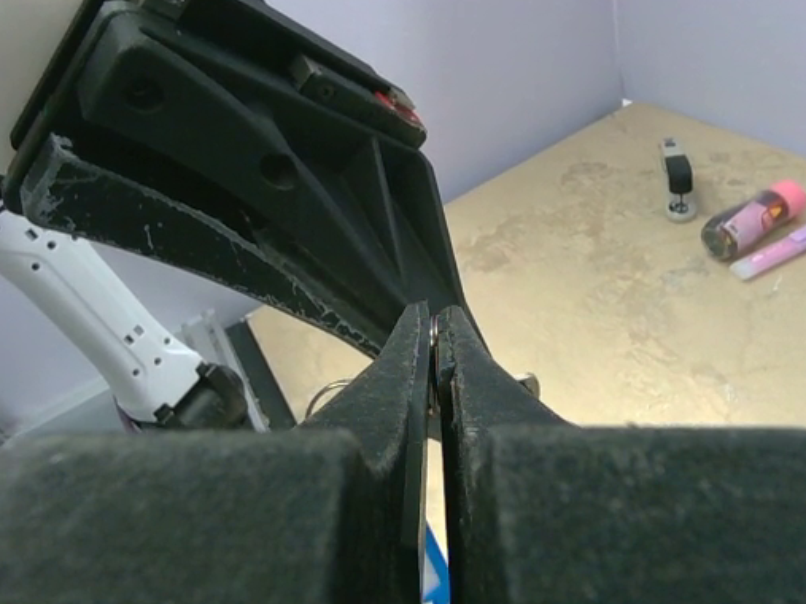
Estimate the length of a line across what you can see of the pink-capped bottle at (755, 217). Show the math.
Actual span ≈ 13.3 cm
Opposite edges: (706, 247), (803, 189)
Apparent span = √((803 - 706)² + (247 - 189)²) = 113 px
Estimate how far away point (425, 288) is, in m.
0.170
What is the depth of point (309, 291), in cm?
15.9
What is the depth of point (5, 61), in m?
0.132
